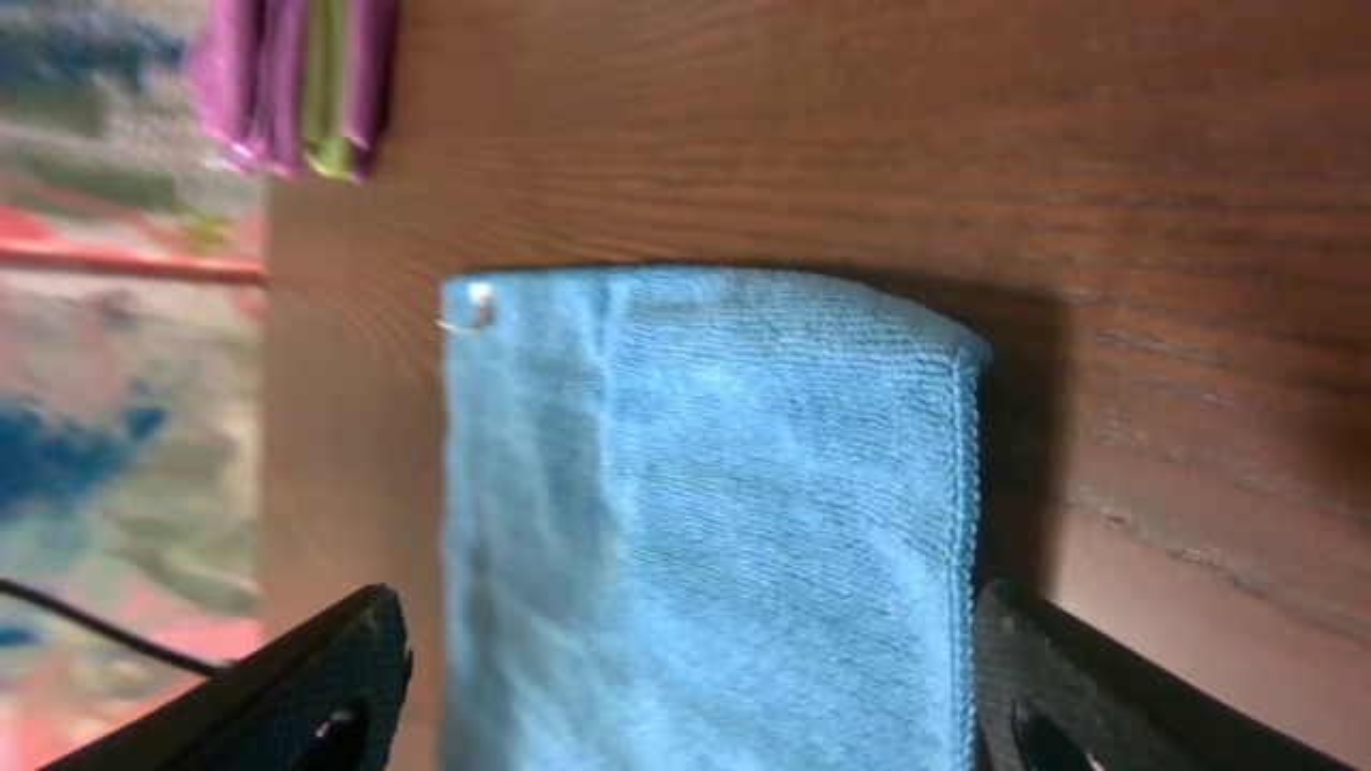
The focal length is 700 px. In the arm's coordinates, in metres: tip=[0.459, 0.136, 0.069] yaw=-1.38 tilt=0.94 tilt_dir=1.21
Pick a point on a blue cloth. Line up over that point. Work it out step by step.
Blue cloth: pixel (712, 525)
Spot straight below the gripper: (957, 553)
Gap right in the image ~ -0.081 m
Gap up in the image ~ -0.007 m (measured in the arm's xy plane; from this camera angle, the point appears above the landing spot)
Image right, in the arm's axes = (cos(yaw), sin(yaw)) = (cos(-1.38), sin(-1.38)) = (0.190, -0.982)
Image up, in the arm's axes = (-sin(yaw), cos(yaw)) = (0.982, 0.190)
Move = gap right * image right + gap up * image up = -0.081 * (0.190, -0.982) + (-0.007) * (0.982, 0.190) = (-0.022, 0.078) m
Goal = tip + move = (0.459, 0.136) + (-0.022, 0.078) = (0.437, 0.214) m
Distance to move = sqrt((-0.022)**2 + 0.078**2) = 0.081 m
Lined up before the move (within 0.02 m)? 0.081 >= 0.02, so no
